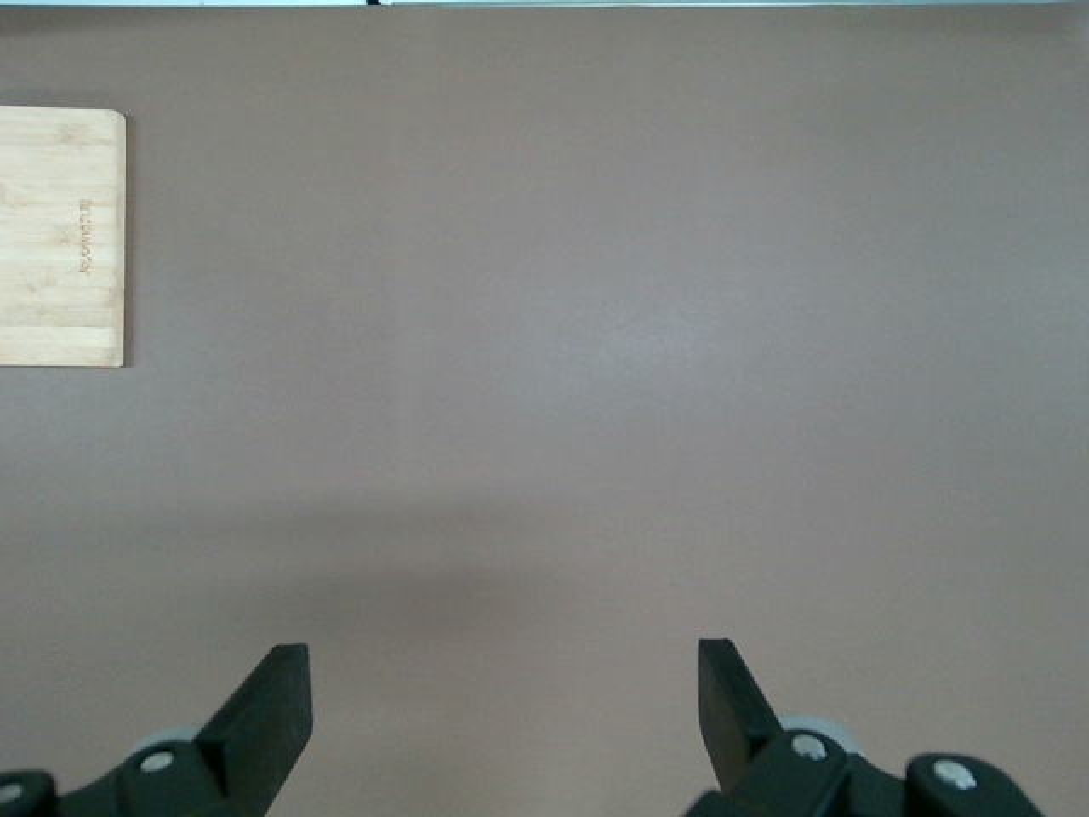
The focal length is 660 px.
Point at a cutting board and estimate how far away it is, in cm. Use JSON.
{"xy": [62, 154], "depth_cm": 60.6}
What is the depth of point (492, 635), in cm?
63.7
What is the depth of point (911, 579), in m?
0.643
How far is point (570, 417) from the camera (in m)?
0.636
